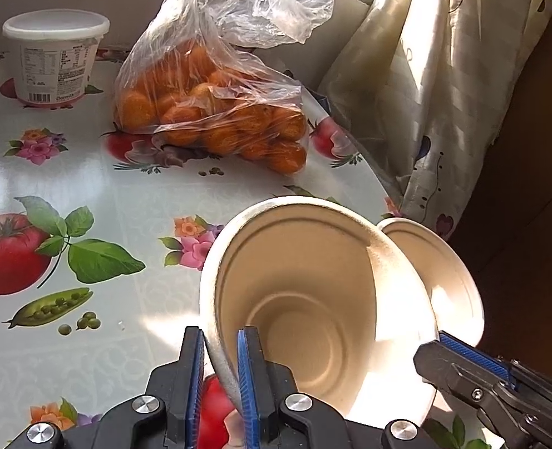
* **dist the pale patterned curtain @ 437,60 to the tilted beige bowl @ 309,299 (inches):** 19
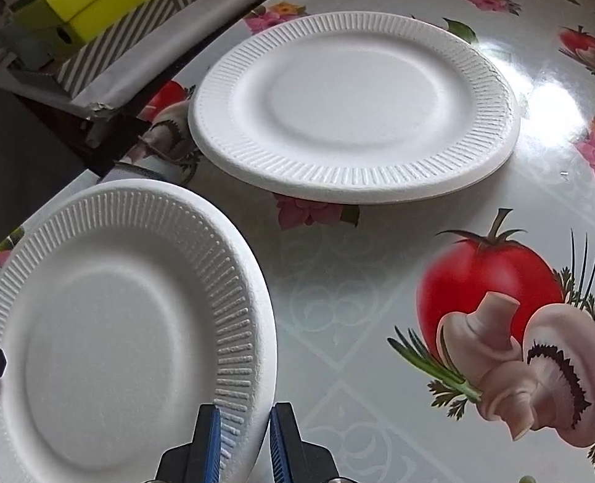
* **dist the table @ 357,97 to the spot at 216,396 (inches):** 6
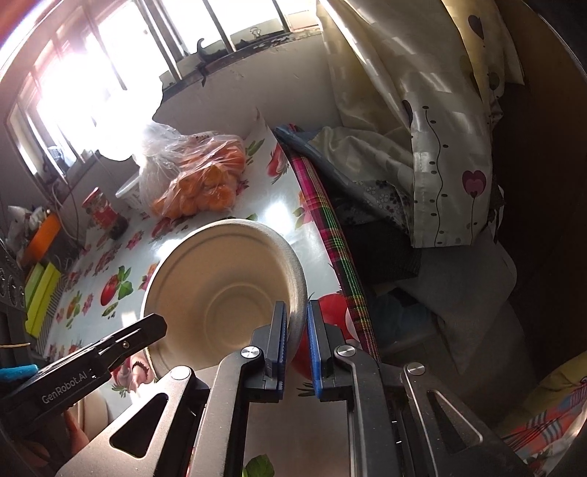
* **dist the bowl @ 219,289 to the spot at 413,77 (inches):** 14
